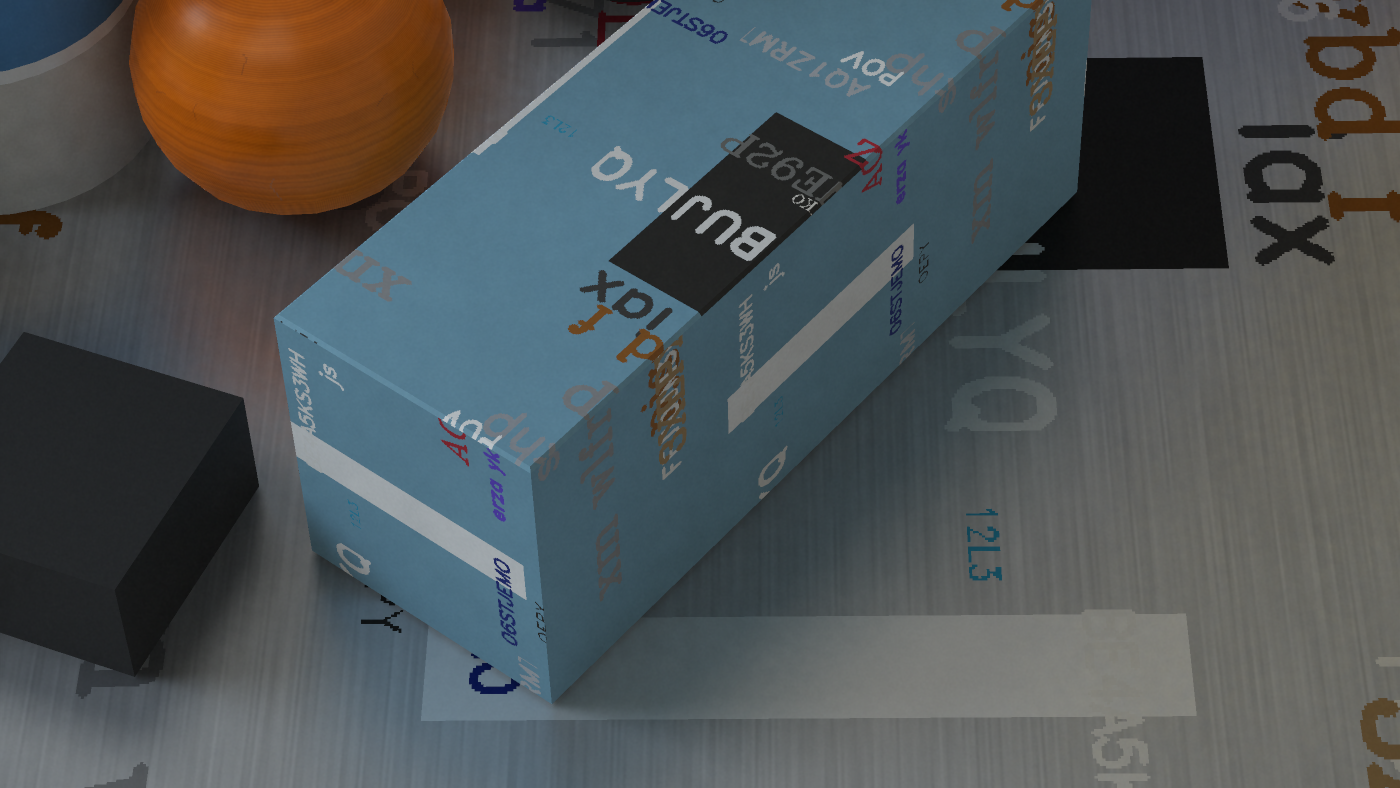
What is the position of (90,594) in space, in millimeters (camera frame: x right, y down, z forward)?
(-124, 41, 716)

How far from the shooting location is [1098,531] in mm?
752

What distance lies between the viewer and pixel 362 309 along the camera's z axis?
700mm

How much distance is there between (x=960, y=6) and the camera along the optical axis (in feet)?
2.481

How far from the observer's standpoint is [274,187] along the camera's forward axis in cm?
79.0

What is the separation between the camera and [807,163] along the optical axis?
0.725m

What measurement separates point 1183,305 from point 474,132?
0.572 ft

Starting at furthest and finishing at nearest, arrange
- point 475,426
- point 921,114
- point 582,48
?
point 582,48 > point 921,114 > point 475,426

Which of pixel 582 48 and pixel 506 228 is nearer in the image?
pixel 506 228

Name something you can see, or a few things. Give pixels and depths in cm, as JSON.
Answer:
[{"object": "block", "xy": [110, 498], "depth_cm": 72.8}]

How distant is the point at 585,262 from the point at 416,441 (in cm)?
5.1

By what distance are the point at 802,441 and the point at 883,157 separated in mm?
70

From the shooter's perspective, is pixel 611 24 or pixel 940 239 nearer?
pixel 940 239

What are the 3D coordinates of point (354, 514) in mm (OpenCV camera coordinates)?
(-72, 25, 730)

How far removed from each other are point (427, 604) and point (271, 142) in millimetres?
117

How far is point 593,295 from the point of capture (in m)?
0.701

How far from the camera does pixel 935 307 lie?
78.7 cm

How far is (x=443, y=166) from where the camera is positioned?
833 millimetres
